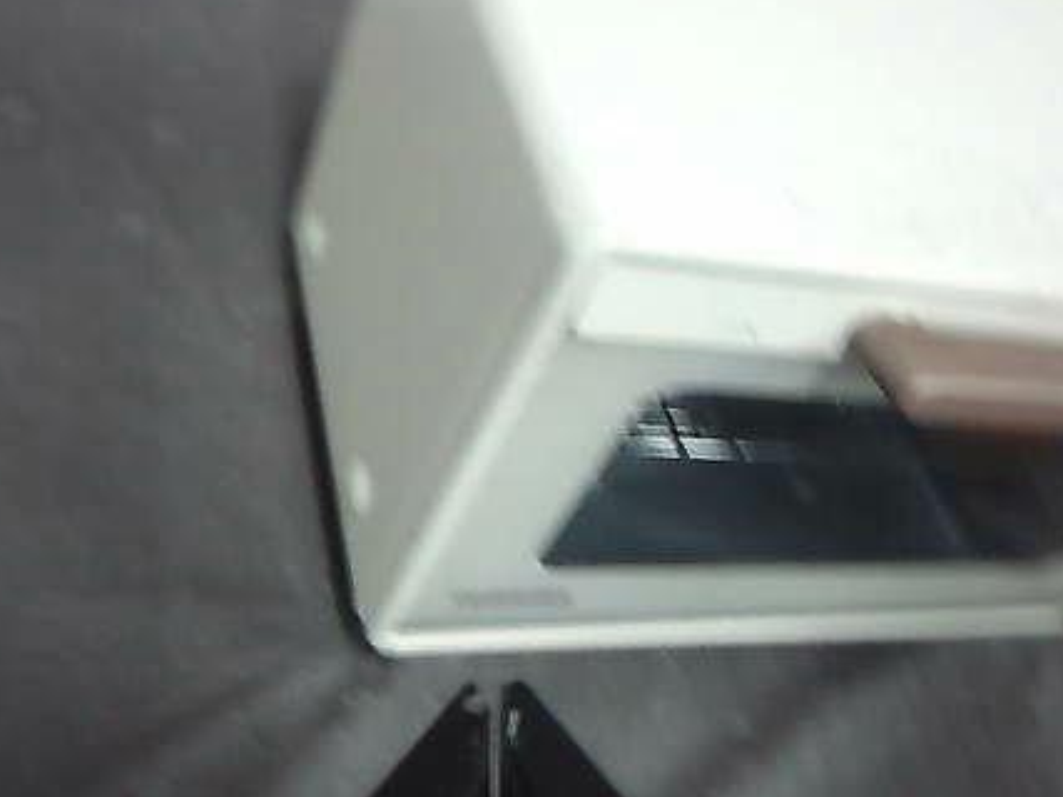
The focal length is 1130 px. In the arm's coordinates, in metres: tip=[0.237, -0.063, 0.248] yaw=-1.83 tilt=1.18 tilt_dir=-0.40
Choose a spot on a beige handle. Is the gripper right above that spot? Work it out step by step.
Beige handle: pixel (972, 382)
Where the gripper would land: below the image
Offset right in the image ≈ 0.127 m
Offset up in the image ≈ 0.134 m
Image right, in the arm's axes = (cos(yaw), sin(yaw)) = (cos(-1.83), sin(-1.83)) = (-0.256, -0.967)
Image up, in the arm's axes = (-sin(yaw), cos(yaw)) = (0.967, -0.256)
Move = offset right × image right + offset up × image up = 0.127 × (-0.256, -0.967) + 0.134 × (0.967, -0.256) = (0.097, -0.157) m
New position = tip + move = (0.237, -0.063) + (0.097, -0.157) = (0.334, -0.220) m
Distance to move = √(0.097² + (-0.157)²) = 0.185 m
Lined up (within 0.02 m)? 0.185 ≥ 0.02, so no
